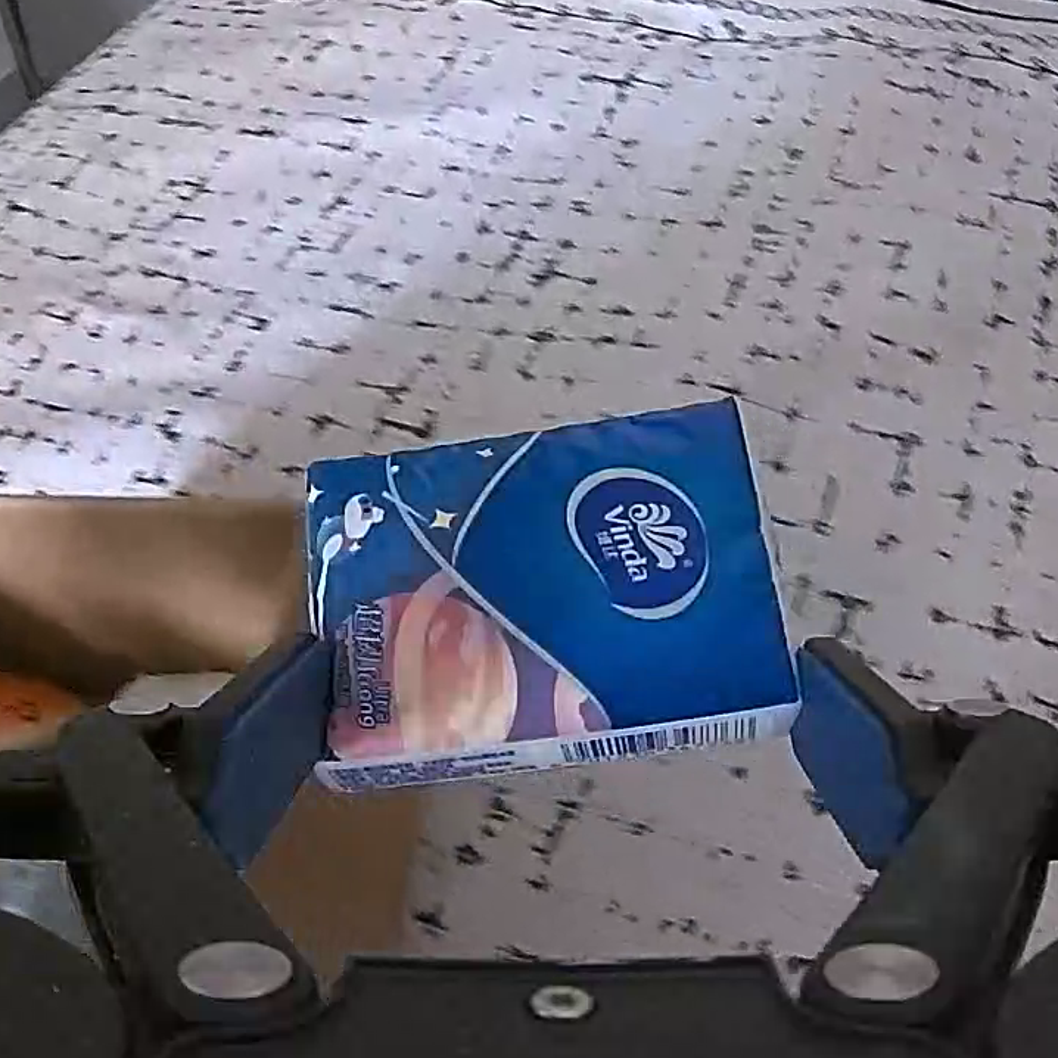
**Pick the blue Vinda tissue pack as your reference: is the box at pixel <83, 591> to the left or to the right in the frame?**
left

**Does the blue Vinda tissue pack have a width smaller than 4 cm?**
No

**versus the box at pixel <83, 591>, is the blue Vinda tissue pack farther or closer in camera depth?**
closer

